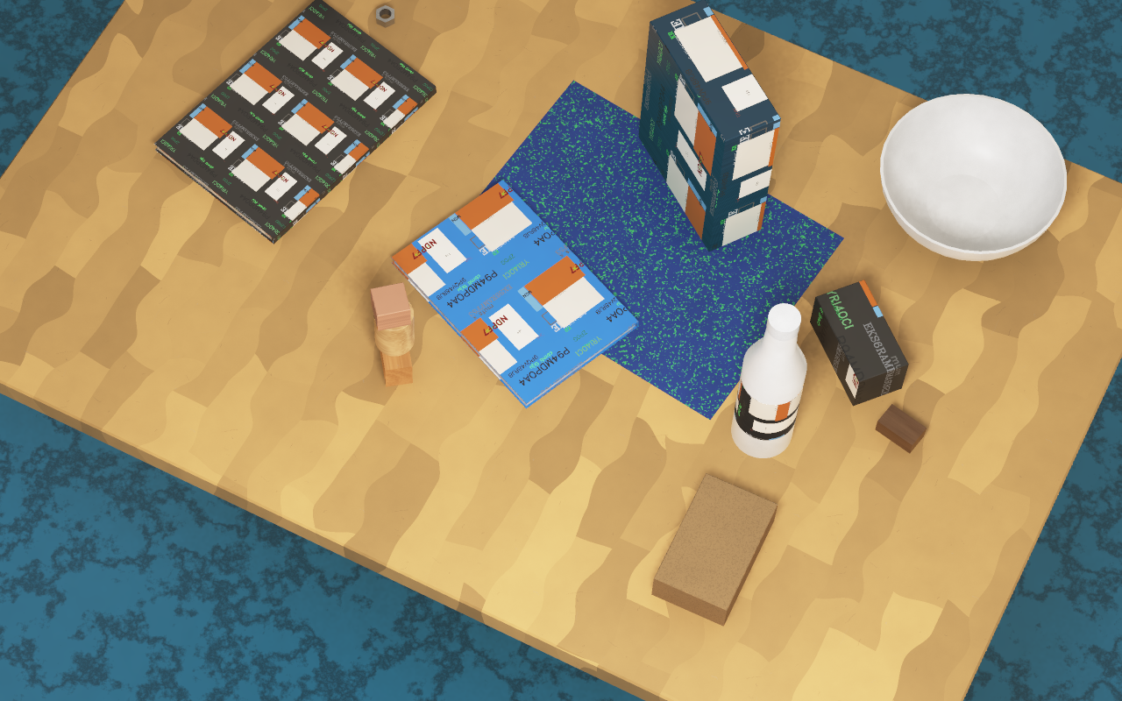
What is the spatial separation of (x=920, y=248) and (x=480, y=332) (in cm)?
45.8

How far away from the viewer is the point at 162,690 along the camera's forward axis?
3538mm

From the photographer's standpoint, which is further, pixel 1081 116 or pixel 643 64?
pixel 1081 116

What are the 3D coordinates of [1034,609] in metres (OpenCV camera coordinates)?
(0.598, 0.327, 3.623)

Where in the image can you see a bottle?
(770,386)

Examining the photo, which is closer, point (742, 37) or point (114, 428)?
point (114, 428)

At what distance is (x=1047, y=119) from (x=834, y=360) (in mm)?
1250

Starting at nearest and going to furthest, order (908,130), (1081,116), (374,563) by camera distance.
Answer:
(374,563), (908,130), (1081,116)

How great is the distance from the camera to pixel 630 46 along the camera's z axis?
3.02m

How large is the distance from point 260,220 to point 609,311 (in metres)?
0.36

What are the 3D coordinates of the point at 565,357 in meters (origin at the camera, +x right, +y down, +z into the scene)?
(0.005, 0.007, 2.829)

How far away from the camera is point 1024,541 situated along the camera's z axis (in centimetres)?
276.4

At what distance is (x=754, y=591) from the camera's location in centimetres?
273.1

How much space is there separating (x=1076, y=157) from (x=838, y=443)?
1.27 metres

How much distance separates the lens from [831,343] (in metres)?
2.82

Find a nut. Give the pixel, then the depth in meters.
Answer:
(384, 11), 3.024 meters

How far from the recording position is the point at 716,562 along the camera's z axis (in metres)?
2.70

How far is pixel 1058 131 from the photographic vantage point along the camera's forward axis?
12.991 feet

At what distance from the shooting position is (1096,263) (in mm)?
2911
